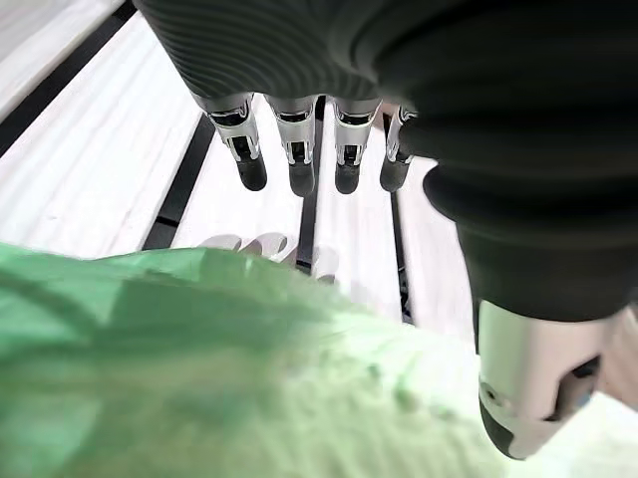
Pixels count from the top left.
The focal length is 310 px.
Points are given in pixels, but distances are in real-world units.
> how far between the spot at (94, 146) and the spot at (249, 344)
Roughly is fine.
approx 157 millimeters
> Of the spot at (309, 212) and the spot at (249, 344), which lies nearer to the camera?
The spot at (249, 344) is in front.
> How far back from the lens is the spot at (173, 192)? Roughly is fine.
Maybe 208 millimeters.
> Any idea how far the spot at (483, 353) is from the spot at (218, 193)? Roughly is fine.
I'd say 196 millimeters.
